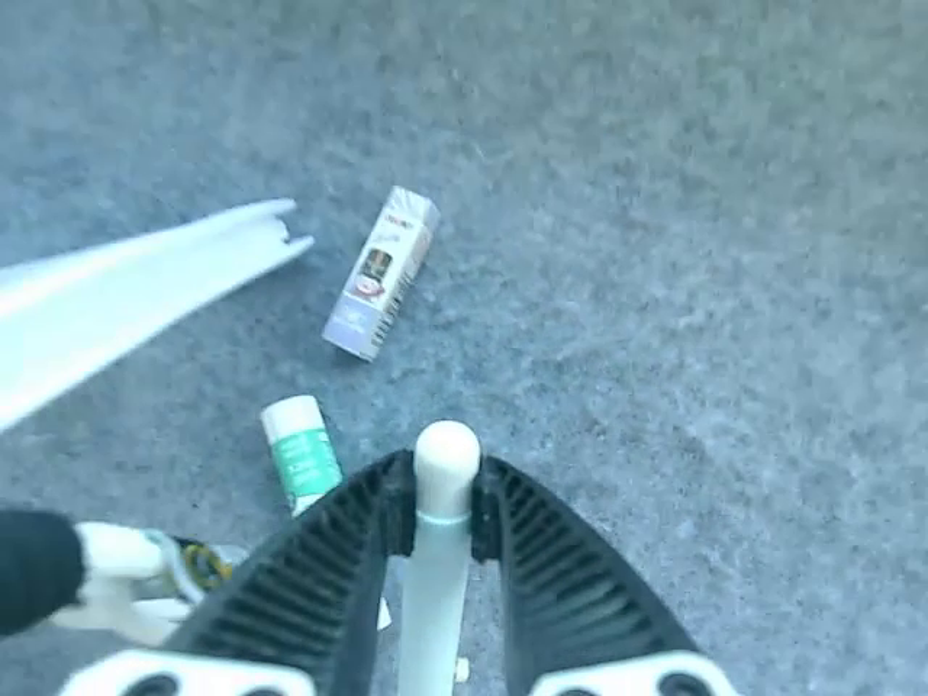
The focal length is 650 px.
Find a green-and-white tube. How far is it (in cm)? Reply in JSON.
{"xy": [300, 451], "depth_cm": 22.2}
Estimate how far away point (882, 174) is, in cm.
22.4
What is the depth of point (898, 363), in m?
0.21
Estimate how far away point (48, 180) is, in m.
0.29
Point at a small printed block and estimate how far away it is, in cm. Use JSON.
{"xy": [380, 270], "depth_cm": 23.5}
